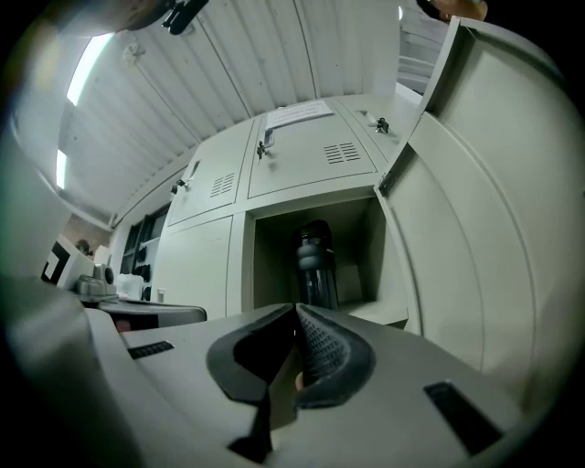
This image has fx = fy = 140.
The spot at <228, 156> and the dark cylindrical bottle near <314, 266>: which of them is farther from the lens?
spot at <228, 156>
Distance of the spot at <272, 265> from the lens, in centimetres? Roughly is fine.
32
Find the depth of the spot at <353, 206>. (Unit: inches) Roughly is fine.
13
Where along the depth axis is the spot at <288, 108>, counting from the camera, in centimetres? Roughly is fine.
43
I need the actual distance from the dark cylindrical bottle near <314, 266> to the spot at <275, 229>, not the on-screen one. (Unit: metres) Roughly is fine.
0.14
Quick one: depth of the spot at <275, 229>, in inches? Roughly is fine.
13
